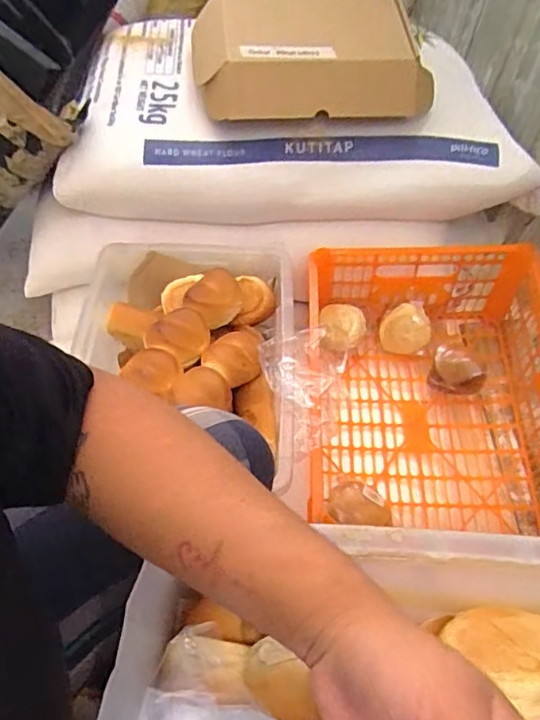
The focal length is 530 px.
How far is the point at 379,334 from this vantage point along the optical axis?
0.840 m

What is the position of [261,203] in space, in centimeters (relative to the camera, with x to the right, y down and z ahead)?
(-1.6, -22.8, 82.1)

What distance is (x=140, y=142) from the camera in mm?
798

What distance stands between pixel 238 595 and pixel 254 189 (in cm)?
67.4

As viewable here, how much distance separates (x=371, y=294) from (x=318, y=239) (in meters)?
0.125

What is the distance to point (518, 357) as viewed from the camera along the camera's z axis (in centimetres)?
84.0

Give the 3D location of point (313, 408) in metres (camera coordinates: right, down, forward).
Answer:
(0.050, 0.059, 0.621)

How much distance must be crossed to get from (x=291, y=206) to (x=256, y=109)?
0.137m

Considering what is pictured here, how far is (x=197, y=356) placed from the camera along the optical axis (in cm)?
69.2

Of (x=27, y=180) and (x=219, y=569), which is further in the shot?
(x=27, y=180)

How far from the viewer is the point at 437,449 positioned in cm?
76.0

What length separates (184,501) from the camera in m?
0.247

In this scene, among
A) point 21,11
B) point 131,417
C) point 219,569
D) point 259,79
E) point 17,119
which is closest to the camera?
point 219,569

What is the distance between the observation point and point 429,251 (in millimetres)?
806

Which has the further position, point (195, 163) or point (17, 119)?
point (195, 163)

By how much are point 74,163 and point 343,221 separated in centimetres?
40.9

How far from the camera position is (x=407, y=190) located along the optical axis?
0.830m

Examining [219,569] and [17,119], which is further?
[17,119]

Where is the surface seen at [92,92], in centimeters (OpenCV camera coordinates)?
(-26.7, -39.3, 82.7)

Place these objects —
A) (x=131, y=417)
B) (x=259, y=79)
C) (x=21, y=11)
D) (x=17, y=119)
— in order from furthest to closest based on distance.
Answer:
(x=21, y=11)
(x=259, y=79)
(x=17, y=119)
(x=131, y=417)

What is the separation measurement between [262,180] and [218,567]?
2.218ft

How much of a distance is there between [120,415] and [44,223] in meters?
0.705

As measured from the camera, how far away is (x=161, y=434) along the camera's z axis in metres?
0.269
